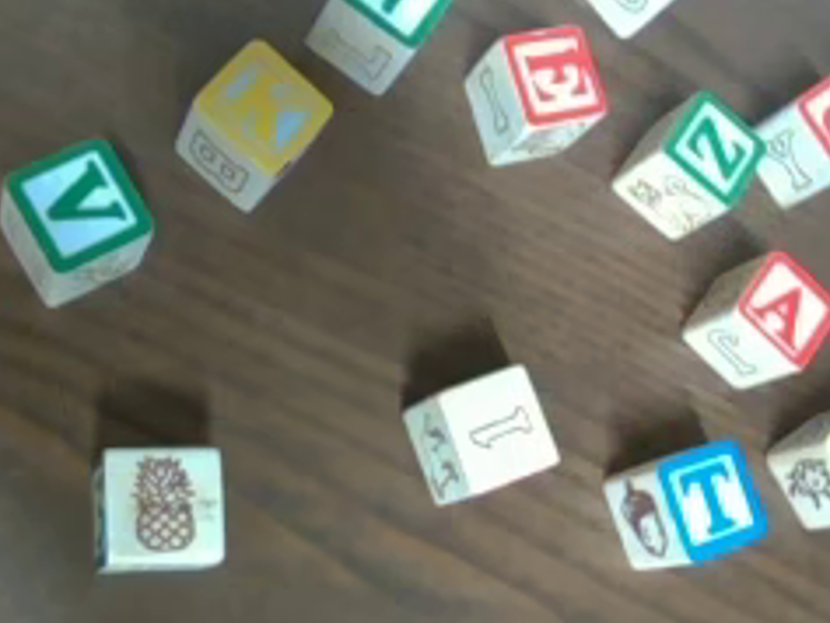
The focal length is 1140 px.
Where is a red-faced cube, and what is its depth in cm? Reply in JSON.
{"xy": [761, 323], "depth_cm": 35.1}
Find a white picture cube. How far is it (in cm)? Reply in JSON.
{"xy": [481, 435], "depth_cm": 31.8}
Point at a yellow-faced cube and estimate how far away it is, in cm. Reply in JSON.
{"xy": [257, 120], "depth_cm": 31.6}
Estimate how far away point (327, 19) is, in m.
0.34
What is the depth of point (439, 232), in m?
0.36
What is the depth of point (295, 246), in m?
0.35
